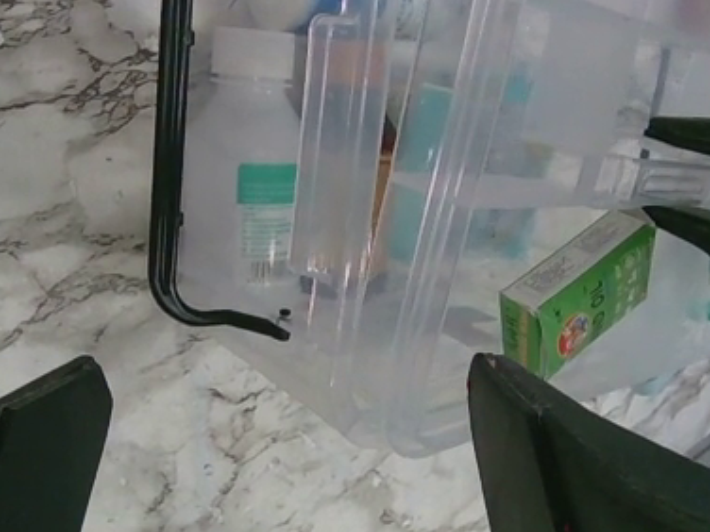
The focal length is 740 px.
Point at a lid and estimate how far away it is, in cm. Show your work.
Position in the image: (246, 51)
Edge pixels: (251, 78), (255, 31)
Size in the image = √((255 - 251)² + (78 - 31)²) = 47 px
True size ≈ 1.6 cm
Distance from the camera = focal length · true size / size in the image = 740 · 1.6 / 47 = 25.2 cm
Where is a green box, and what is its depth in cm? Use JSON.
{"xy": [576, 291], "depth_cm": 23.2}
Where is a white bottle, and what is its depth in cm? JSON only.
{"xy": [242, 140], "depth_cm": 25.2}
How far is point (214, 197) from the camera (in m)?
0.260
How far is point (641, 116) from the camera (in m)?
0.239
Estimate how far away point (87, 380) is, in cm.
13.5
